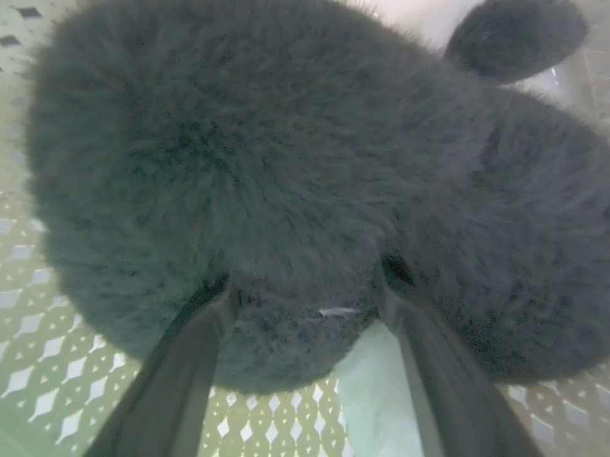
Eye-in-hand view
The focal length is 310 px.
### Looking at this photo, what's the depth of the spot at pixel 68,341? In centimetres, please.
12.8

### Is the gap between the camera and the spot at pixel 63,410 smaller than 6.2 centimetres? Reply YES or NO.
NO.

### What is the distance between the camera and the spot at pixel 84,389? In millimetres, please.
126

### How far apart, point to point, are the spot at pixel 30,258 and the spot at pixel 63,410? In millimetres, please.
62

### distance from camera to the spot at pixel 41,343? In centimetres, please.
12.0

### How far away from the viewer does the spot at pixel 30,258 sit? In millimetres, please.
126

